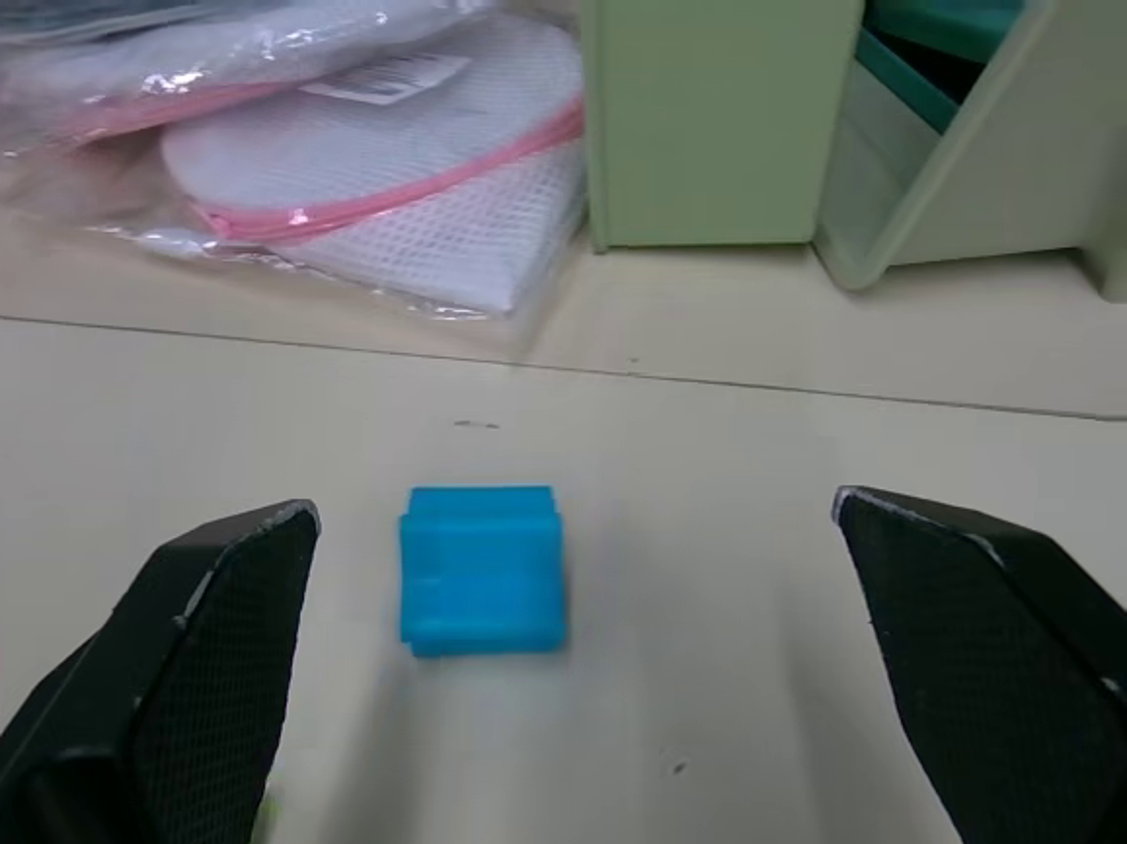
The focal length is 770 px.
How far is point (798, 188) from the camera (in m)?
0.21
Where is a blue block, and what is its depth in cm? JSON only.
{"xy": [482, 570], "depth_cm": 14.8}
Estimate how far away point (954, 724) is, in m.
0.08
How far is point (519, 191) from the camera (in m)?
0.23
